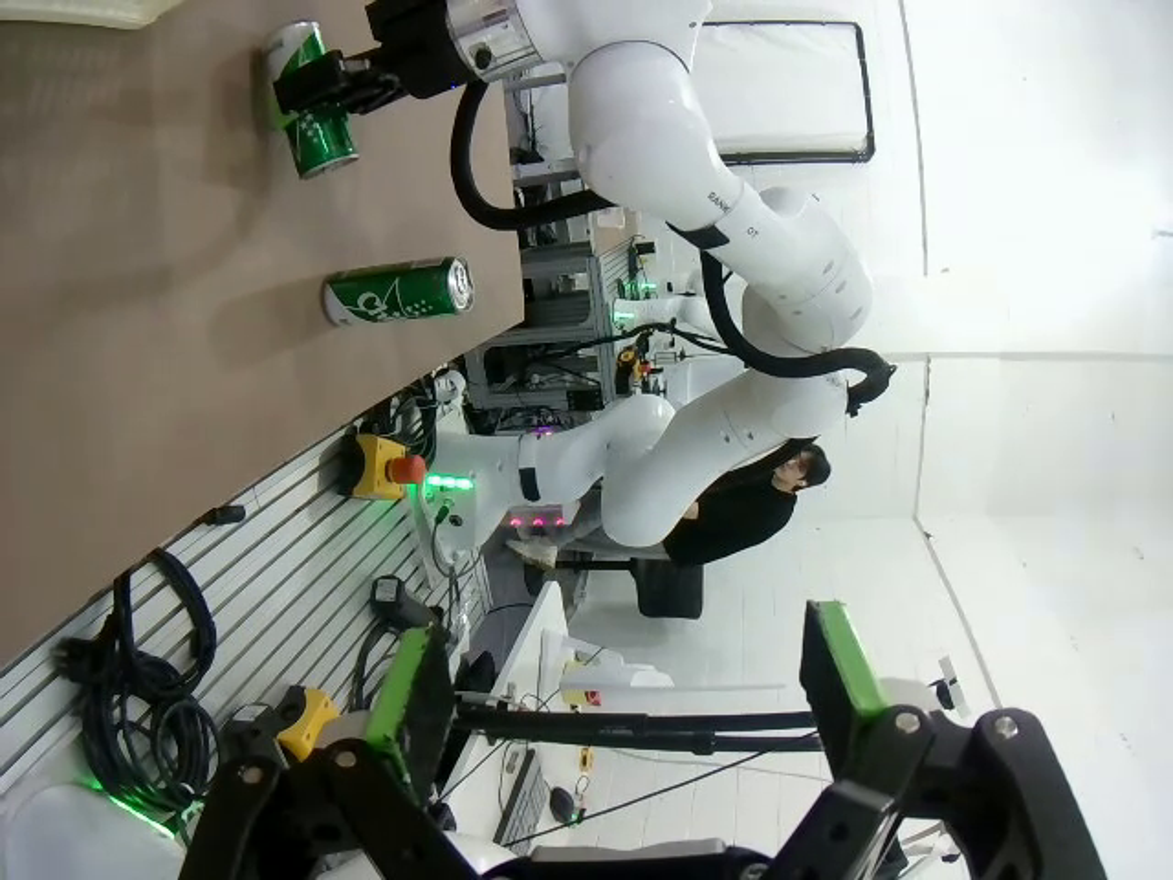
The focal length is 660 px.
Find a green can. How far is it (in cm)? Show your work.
Pixel: (405, 292)
Edges: (394, 265), (401, 320)
Apparent span = sqrt((401 - 394)^2 + (320 - 265)^2) = 55 px
Physical span ≈ 4.9 cm
Depth = focal length * physical span / apparent span = 660 * 4.9 / 55 = 58.8 cm
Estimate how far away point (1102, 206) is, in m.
3.309
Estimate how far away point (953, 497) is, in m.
4.310
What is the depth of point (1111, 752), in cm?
212.3
